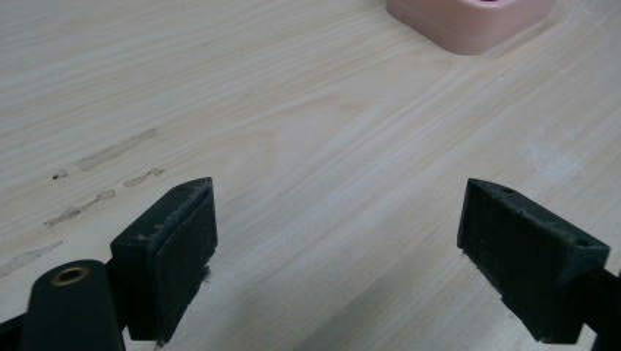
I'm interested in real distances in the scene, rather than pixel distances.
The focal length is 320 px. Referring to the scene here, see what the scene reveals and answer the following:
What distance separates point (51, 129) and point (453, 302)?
0.21 metres

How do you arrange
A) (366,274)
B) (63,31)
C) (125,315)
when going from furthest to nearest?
(63,31), (366,274), (125,315)

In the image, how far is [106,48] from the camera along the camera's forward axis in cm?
20.7

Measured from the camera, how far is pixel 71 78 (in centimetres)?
19.0

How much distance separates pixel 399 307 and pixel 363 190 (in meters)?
0.06

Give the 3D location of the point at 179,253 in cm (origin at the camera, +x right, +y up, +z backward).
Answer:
(-3.0, -1.8, -7.3)

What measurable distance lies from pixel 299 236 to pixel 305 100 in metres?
0.09

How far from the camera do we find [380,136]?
0.18 meters

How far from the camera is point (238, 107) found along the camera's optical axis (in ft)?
0.60

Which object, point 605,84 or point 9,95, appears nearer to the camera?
point 9,95

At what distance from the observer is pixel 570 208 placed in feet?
0.52

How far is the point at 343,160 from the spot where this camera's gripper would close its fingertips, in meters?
0.06

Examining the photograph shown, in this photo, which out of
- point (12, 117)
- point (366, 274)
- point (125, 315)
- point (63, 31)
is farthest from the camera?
point (63, 31)

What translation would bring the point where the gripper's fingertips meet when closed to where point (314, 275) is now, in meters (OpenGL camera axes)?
(-0.008, -0.035, -0.020)

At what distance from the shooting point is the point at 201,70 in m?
0.20

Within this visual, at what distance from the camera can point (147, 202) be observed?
14.8 cm

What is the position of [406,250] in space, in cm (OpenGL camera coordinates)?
(4.3, -3.4, -14.2)

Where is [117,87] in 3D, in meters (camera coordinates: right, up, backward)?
(-0.115, 0.053, -0.188)

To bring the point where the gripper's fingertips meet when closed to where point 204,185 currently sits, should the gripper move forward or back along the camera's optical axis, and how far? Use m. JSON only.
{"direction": "back", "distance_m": 0.025}

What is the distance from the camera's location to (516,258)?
0.08 metres

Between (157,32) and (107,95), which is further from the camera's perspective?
(157,32)

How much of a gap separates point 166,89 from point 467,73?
0.19 metres

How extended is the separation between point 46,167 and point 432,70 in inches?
9.01

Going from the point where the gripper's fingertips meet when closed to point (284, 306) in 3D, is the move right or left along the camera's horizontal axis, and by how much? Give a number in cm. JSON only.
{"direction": "left", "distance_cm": 2.0}

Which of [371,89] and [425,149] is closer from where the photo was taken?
[425,149]

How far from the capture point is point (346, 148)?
172mm

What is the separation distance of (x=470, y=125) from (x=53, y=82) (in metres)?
0.25
